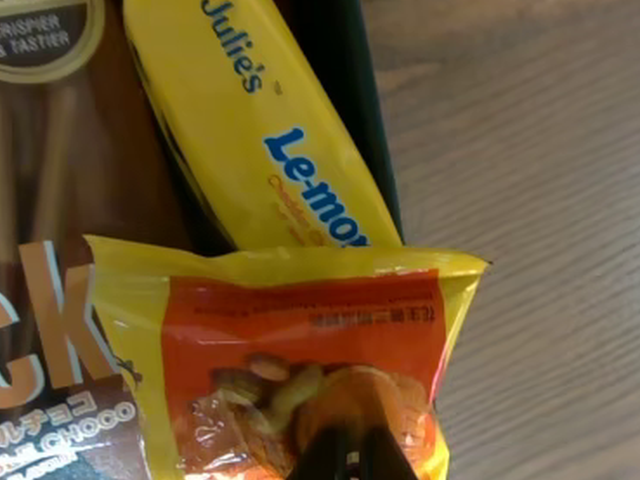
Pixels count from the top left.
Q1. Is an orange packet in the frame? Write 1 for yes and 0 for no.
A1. 1

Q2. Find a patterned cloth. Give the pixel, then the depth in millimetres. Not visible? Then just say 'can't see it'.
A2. can't see it

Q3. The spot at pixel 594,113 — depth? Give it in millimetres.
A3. 195

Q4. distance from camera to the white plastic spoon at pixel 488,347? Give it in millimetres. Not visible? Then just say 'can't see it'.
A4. can't see it

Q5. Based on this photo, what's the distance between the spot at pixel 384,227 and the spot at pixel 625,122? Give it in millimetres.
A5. 146

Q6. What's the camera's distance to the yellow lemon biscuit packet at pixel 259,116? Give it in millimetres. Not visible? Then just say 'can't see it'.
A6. 92

